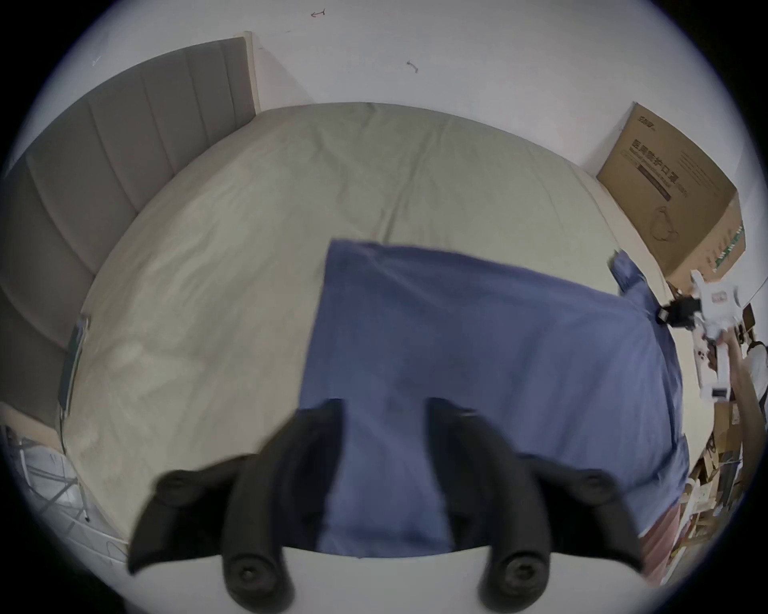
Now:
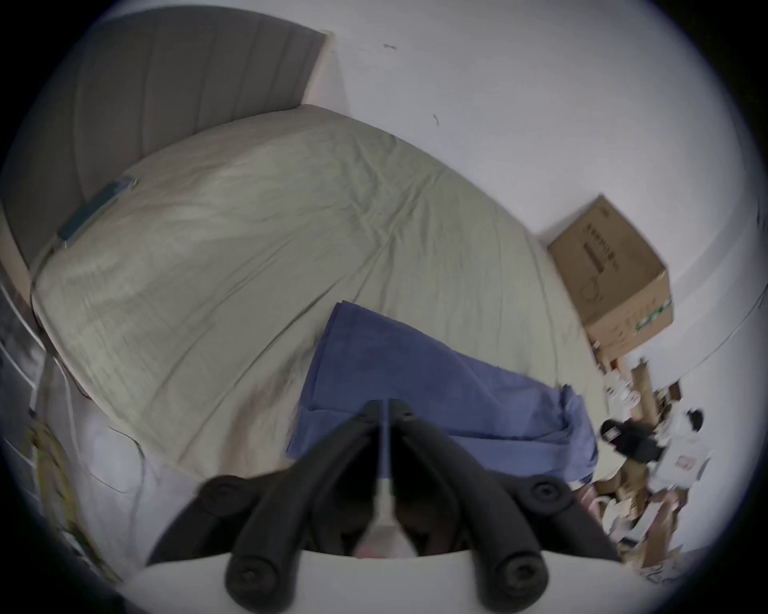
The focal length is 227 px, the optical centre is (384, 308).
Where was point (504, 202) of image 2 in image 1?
[533, 136]
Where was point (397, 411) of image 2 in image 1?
on the gripper
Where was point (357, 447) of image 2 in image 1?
on the gripper
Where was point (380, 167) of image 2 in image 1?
[352, 150]
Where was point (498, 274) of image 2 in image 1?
[566, 258]
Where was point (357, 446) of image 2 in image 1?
on the gripper
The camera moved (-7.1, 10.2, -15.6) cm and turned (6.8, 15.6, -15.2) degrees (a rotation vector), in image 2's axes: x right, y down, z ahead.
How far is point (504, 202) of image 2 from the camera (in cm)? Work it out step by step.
Match in image 1: (533, 136)
Lens distortion: too large to triangulate
Depth by eye ≈ 98.1 cm
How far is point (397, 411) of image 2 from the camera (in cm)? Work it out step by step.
Match in image 1: it moves with the camera, so can't triangulate
Depth by eye ≈ 9.1 cm
